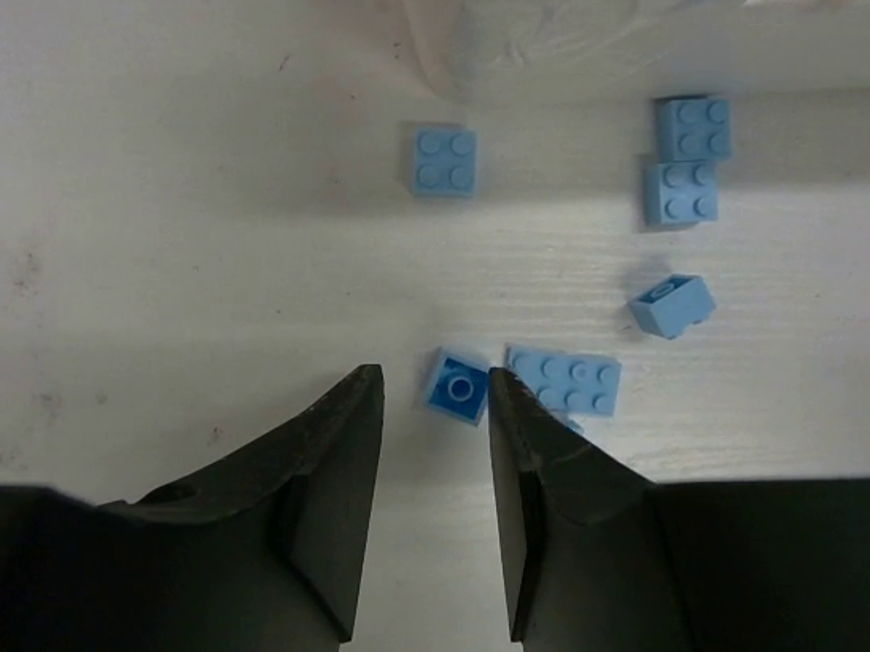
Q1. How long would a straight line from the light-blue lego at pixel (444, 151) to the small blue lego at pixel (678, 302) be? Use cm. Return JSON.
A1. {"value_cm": 7}

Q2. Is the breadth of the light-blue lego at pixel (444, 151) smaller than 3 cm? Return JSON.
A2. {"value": true}

